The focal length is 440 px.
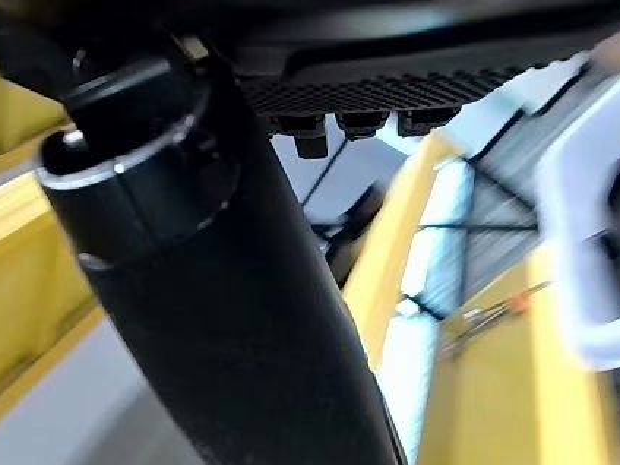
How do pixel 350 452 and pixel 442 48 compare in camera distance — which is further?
pixel 350 452

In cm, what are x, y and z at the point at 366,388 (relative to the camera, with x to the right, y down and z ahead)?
(1.0, 2.9, 8.2)

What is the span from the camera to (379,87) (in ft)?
0.23

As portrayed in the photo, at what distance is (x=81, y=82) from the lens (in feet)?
0.19

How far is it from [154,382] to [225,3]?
0.06 m

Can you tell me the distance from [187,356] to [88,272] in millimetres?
19

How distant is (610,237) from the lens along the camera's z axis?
50.2 cm

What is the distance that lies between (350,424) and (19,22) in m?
0.08

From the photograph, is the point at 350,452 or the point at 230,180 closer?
the point at 230,180

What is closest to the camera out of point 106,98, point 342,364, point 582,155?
point 106,98

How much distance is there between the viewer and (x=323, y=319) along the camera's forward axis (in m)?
0.07

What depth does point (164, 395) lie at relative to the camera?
0.07 m

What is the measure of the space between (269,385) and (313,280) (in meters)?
0.02

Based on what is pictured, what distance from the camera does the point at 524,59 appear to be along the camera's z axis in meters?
0.06

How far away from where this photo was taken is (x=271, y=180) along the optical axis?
65 mm

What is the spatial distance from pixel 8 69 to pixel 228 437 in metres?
0.07

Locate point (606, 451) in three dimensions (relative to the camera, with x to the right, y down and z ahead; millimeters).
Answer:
(387, 286, 585)

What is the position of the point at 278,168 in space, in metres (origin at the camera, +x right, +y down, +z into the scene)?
(-0.005, -0.010, 0.068)

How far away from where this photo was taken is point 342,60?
60mm

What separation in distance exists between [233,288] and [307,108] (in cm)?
3.5

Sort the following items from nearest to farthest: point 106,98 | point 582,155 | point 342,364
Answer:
1. point 106,98
2. point 342,364
3. point 582,155

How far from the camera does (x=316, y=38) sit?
5.6 centimetres
